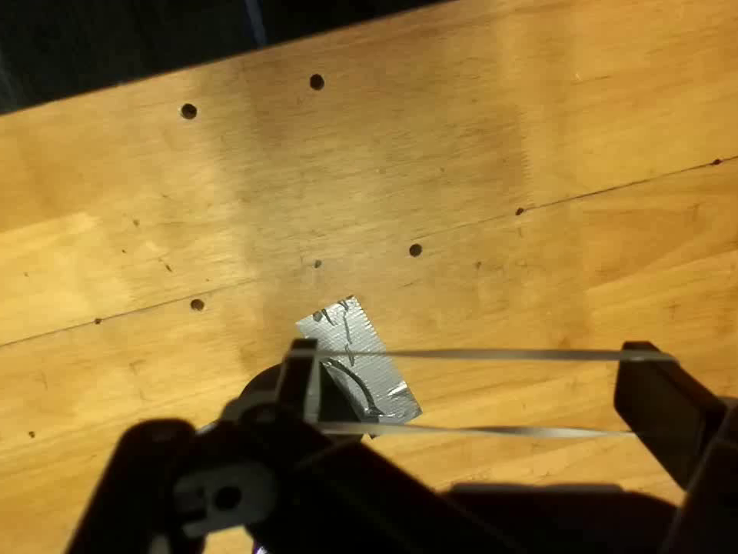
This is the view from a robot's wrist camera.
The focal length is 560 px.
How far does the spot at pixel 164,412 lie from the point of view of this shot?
Looks like 430 mm.
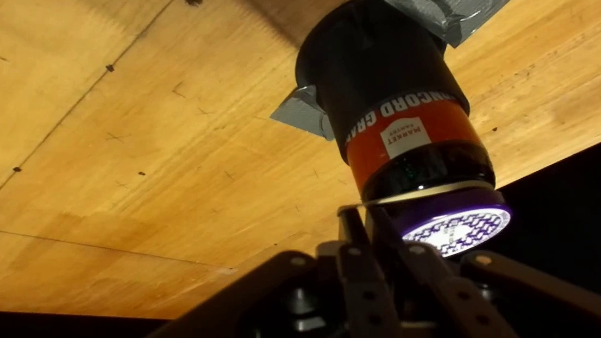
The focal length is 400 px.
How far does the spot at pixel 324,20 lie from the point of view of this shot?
Looks like 242 mm.
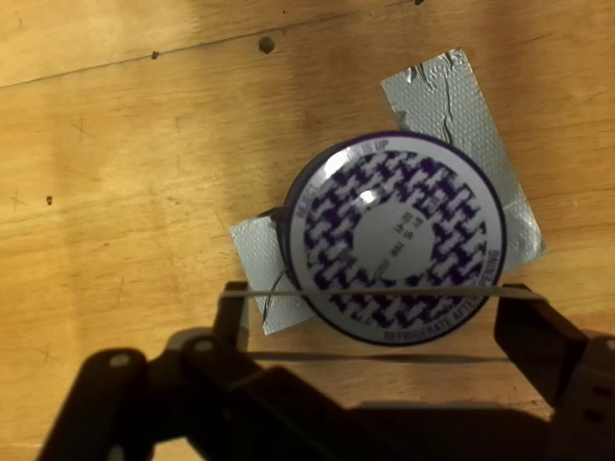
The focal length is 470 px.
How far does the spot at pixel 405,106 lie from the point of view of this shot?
Looks like 270 mm.
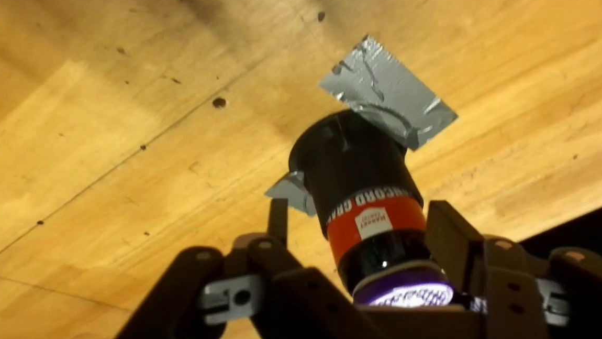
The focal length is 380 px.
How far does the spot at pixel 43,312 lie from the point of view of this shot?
Looks like 431 mm.
